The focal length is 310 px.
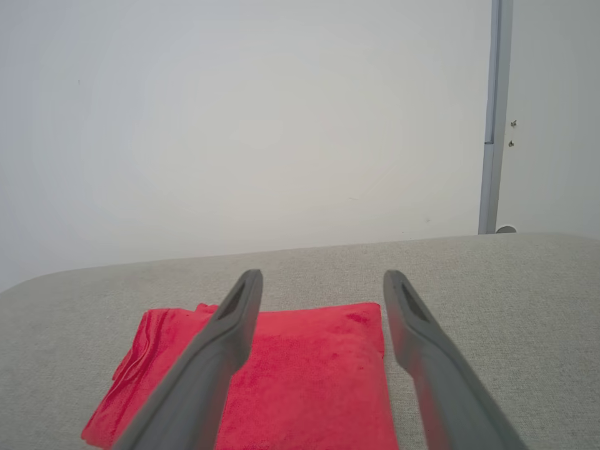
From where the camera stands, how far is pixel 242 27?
56.5 cm

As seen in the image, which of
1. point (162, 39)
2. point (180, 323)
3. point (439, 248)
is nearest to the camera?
point (180, 323)

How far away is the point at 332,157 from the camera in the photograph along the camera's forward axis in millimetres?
624

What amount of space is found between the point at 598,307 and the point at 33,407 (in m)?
0.55

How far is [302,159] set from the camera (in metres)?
0.64

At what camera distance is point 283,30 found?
1.829ft

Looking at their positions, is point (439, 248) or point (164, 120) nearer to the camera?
point (439, 248)

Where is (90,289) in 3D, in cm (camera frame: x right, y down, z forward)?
(-34.0, 10.6, 51.6)

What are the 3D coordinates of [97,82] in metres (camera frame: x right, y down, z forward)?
(-0.396, -0.279, 0.644)

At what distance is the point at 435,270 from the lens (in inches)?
14.63

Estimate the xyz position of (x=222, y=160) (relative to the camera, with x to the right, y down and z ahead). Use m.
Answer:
(-0.159, -0.134, 0.668)

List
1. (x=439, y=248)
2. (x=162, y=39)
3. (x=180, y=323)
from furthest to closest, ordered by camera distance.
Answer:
(x=162, y=39), (x=439, y=248), (x=180, y=323)

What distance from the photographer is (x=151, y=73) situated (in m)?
0.62

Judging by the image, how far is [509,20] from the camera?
50.2cm

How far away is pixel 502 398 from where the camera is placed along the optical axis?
0.21 metres

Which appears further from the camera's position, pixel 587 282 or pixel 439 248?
pixel 439 248

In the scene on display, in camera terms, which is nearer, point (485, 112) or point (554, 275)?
point (554, 275)

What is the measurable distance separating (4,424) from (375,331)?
1.171ft

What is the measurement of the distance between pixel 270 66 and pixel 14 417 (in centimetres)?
59.6

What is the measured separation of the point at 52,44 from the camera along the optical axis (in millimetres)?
623

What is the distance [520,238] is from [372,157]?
11.65 inches

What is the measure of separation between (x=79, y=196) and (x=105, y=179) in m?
0.09

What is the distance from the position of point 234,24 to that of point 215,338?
620 millimetres
